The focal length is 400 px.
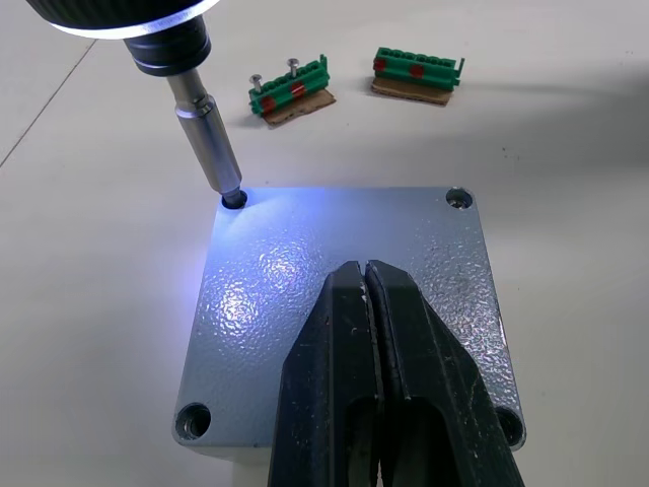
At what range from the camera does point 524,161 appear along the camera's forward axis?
7.99 inches

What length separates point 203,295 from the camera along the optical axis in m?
0.11

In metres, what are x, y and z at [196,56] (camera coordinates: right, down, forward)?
(-0.027, -0.040, 0.084)

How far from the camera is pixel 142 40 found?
0.251ft

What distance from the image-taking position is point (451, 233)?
0.372 ft

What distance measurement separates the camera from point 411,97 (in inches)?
9.06

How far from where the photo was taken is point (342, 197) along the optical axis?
12.3 centimetres

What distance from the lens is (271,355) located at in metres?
0.10

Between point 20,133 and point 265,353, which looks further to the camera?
point 20,133

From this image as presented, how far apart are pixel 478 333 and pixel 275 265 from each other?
5.5cm

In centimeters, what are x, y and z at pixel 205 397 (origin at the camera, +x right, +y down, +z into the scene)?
(-2.7, 3.5, 9.1)

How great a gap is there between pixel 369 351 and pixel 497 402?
42 millimetres

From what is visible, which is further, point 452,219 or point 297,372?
point 452,219

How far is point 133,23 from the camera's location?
2.72 inches

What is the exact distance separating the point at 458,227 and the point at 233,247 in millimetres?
65

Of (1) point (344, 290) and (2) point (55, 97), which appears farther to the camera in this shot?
(2) point (55, 97)

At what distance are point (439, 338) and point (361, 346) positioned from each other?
0.01 meters

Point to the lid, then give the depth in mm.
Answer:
(294, 273), 108 mm
